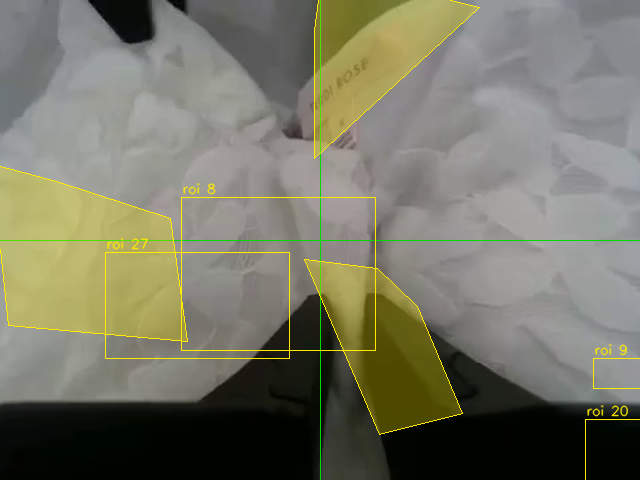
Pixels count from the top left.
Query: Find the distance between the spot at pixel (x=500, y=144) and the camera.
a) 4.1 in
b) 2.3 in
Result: a
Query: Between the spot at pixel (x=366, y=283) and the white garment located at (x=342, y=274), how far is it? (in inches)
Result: 0.3 in.
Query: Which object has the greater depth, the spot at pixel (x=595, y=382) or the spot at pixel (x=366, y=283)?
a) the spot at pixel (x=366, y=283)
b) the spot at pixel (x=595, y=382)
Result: a
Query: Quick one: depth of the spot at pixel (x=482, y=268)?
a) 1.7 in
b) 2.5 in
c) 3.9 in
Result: c
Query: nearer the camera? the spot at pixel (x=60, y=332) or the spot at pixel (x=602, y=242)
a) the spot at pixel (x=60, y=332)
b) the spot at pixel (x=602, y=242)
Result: b
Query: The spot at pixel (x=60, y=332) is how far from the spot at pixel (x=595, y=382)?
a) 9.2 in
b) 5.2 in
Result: b
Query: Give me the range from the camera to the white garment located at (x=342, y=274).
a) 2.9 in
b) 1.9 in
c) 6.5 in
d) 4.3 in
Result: d
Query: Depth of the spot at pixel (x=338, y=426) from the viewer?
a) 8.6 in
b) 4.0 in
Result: b
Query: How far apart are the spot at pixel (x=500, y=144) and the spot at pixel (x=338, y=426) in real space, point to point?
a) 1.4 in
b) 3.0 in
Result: b
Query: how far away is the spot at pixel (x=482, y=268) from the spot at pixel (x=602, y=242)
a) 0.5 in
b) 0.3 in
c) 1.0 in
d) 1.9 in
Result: c
